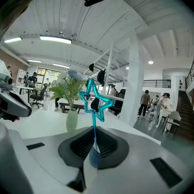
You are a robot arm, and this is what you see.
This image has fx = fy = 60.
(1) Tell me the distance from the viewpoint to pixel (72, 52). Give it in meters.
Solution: 2.418 meters.
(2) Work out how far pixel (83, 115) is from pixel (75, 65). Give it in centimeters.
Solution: The distance is about 408.2 centimeters.
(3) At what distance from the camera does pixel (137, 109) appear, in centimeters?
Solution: Pixel (137, 109) sits about 92.5 centimeters away.
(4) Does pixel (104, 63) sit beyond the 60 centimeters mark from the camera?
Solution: Yes
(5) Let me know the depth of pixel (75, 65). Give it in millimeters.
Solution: Looks like 3576 millimeters.
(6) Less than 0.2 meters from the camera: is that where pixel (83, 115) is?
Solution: No
